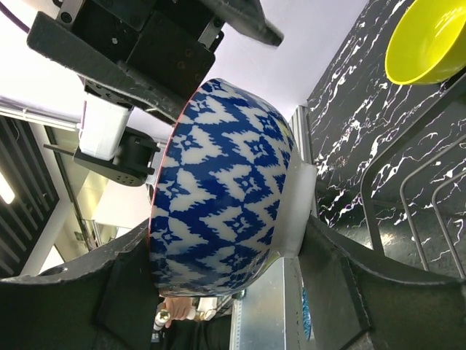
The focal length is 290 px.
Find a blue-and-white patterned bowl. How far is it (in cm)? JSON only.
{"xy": [235, 185], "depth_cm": 10.6}
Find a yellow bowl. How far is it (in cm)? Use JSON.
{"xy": [426, 51], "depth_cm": 35.5}
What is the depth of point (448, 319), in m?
0.05
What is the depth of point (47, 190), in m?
3.89
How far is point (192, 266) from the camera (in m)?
0.11
